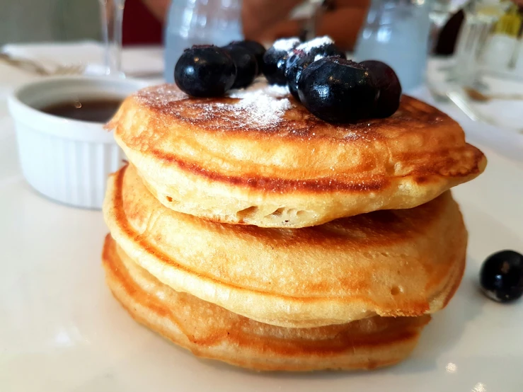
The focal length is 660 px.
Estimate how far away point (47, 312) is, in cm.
18.6
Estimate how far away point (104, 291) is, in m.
0.197
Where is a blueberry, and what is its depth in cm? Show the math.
Location: (337, 90)
Edges: (299, 81), (376, 99)
Apparent span = sqrt((376 - 299)**2 + (99 - 81)**2) = 79 px
Real span ~ 2.0 cm
Distance from the camera = focal length * real span / apparent span = 660 * 2.0 / 79 = 16.7 cm
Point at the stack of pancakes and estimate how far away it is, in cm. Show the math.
Location: (284, 228)
Edges: (105, 211), (465, 242)
Apparent span = sqrt((465 - 105)**2 + (242 - 211)**2) = 361 px
Real span ~ 9.4 cm
Distance from the camera = focal length * real span / apparent span = 660 * 9.4 / 361 = 17.2 cm
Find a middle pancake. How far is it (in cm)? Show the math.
Location: (296, 260)
Edges: (115, 240), (461, 274)
Apparent span = sqrt((461 - 115)**2 + (274 - 240)**2) = 348 px
Real span ~ 9.0 cm
Distance from the camera = focal length * real span / apparent span = 660 * 9.0 / 348 = 17.1 cm
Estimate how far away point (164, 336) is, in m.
0.179
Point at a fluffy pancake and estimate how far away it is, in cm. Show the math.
Location: (289, 156)
Edges: (116, 139), (481, 168)
Apparent span = sqrt((481 - 116)**2 + (168 - 139)**2) = 366 px
Real span ~ 9.2 cm
Distance from the camera = focal length * real span / apparent span = 660 * 9.2 / 366 = 16.6 cm
